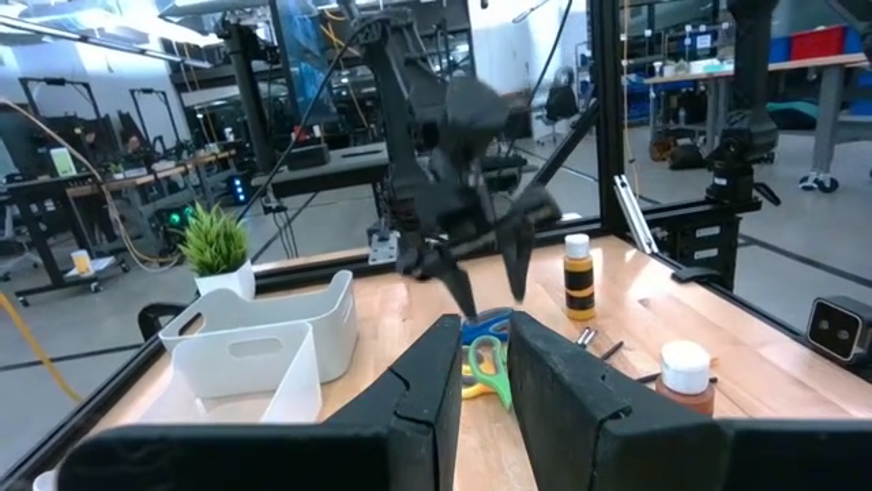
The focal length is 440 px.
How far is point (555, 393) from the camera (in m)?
0.073
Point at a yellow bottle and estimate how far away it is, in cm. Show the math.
Location: (577, 261)
Opposite edges: (577, 234), (580, 319)
Size in the image = √((580 − 577)² + (319 − 234)²) = 85 px
Real size ≈ 10.0 cm
Depth = focal length × real size ÷ size in the image = 440 × 10.0 ÷ 85 = 51.8 cm
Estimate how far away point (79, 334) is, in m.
2.713
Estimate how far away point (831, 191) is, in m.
3.289
